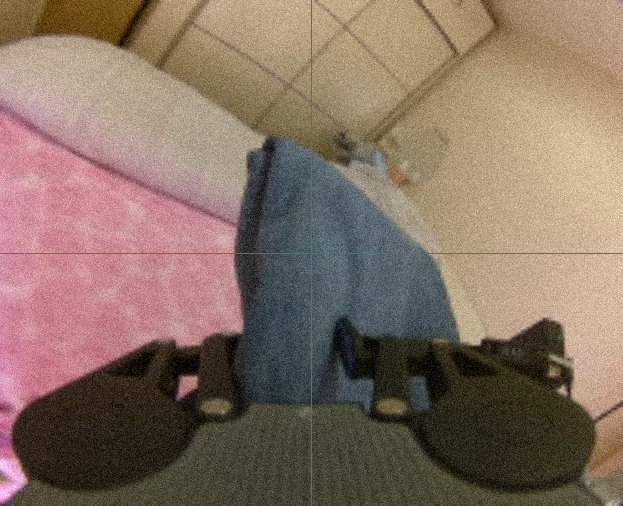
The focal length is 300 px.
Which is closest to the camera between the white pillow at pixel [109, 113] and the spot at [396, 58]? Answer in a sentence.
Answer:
The nearer one is the white pillow at pixel [109, 113].
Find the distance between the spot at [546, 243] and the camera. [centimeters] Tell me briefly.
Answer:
About 111.3 centimetres.
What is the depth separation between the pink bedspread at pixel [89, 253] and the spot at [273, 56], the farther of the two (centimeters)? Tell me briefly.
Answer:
Estimated 116.9 centimetres.
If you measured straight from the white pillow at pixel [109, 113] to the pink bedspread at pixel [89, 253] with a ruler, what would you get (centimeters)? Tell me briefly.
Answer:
38.0 centimetres or so.
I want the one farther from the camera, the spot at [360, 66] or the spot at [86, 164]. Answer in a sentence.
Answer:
The spot at [360, 66] is deeper.
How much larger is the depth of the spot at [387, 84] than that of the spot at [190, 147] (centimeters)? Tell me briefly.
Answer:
Approximately 110.9 centimetres.
